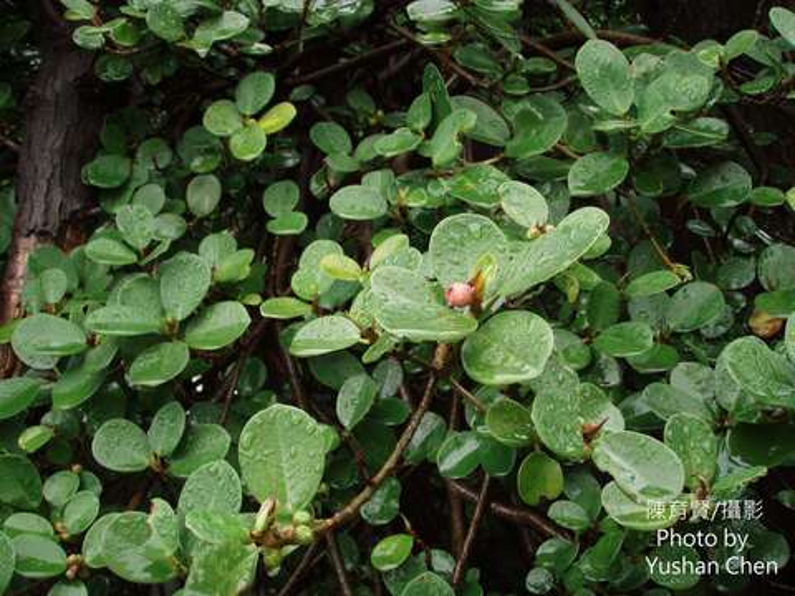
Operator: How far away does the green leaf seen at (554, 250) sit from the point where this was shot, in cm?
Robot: Roughly 44 centimetres
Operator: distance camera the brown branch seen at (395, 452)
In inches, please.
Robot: Roughly 21 inches
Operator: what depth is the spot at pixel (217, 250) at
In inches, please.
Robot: Roughly 26 inches
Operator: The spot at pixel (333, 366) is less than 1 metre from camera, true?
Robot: Yes
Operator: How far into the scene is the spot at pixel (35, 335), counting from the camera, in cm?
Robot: Roughly 61 centimetres
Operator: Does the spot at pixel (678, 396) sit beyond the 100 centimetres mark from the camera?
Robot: No
